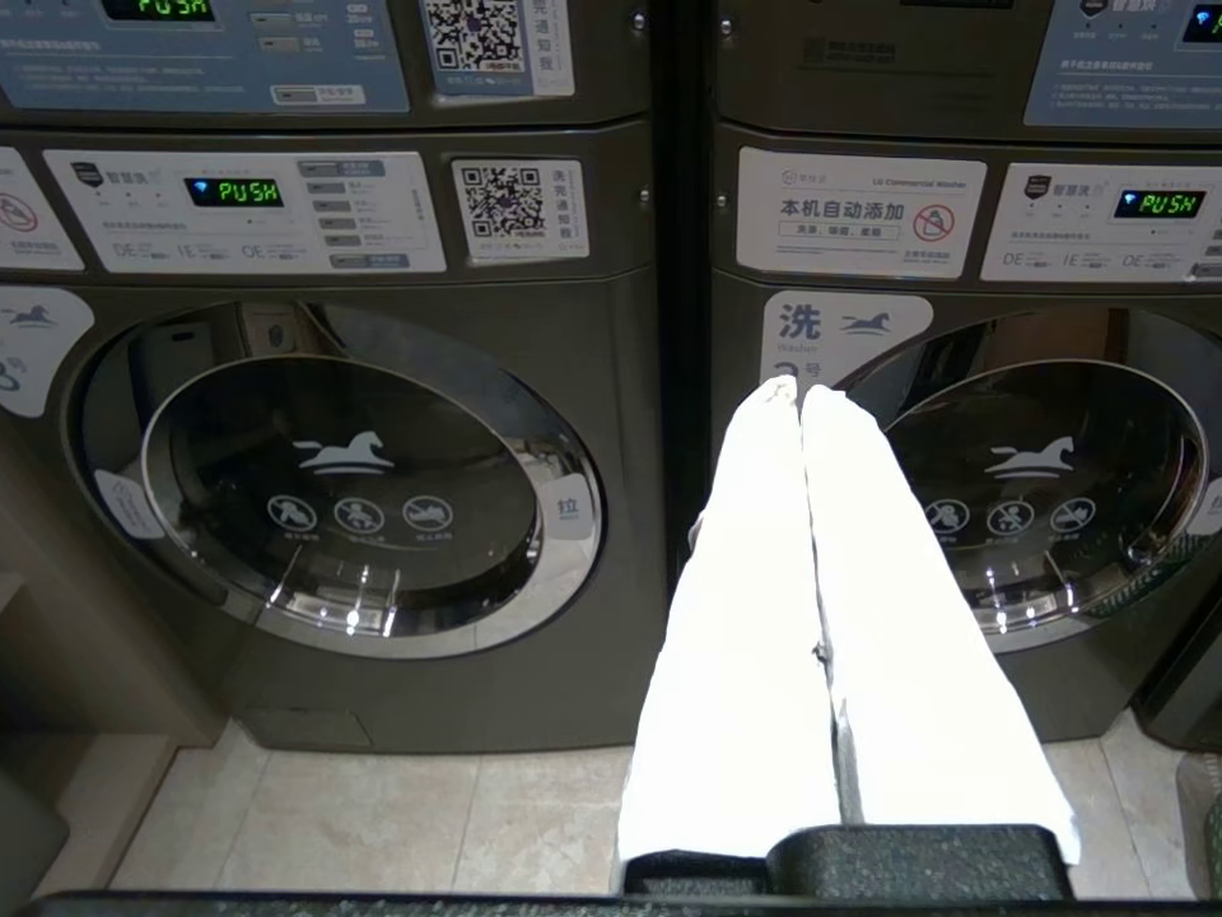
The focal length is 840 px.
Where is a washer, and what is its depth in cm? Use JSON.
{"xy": [345, 431], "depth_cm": 84.7}
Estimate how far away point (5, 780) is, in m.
1.050
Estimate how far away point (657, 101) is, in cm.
65.6
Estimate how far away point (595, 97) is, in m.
0.616
